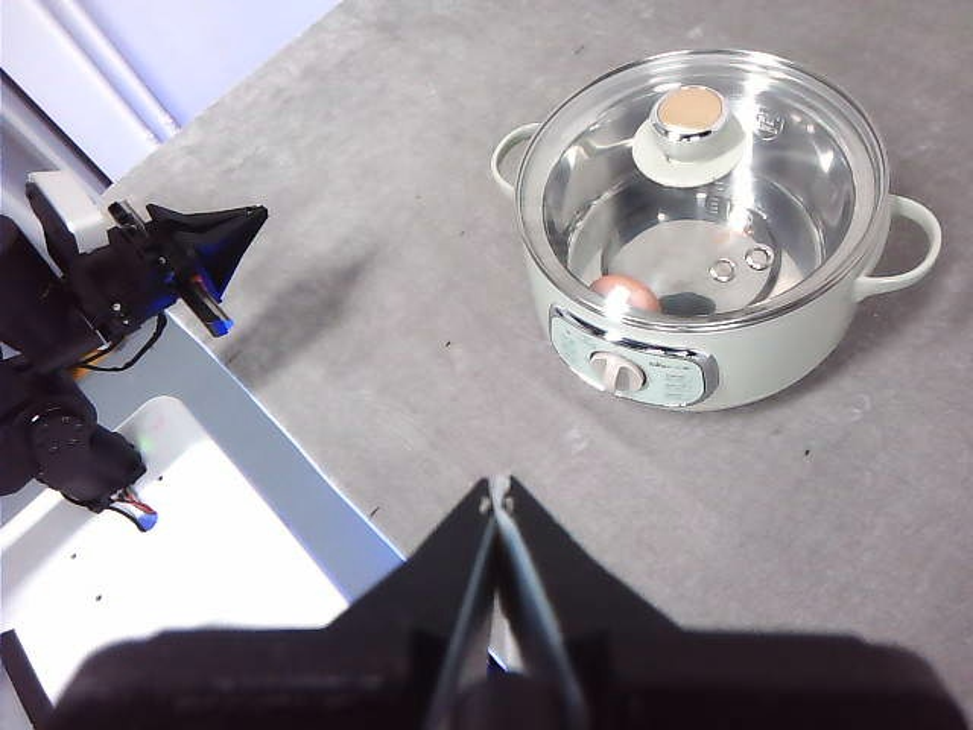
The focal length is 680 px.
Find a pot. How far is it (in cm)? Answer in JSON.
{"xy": [760, 373], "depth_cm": 45.1}
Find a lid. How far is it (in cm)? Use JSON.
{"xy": [776, 169], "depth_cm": 51.5}
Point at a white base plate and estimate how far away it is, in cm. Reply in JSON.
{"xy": [184, 564], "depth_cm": 55.3}
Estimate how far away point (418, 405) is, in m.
0.582
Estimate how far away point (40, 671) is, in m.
0.537
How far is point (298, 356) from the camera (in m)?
0.631
